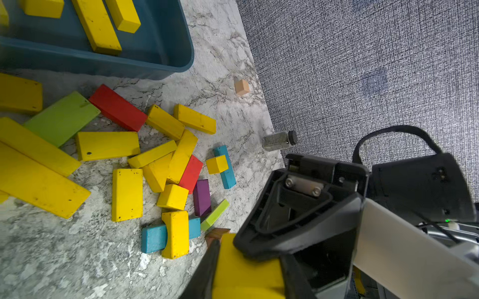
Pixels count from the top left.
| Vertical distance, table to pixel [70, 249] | 0mm |
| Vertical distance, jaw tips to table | 194mm |
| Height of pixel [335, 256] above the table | 232mm |
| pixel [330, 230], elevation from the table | 236mm |
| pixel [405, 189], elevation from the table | 284mm |
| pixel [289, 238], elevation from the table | 221mm |
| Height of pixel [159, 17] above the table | 24mm |
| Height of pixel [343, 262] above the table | 236mm |
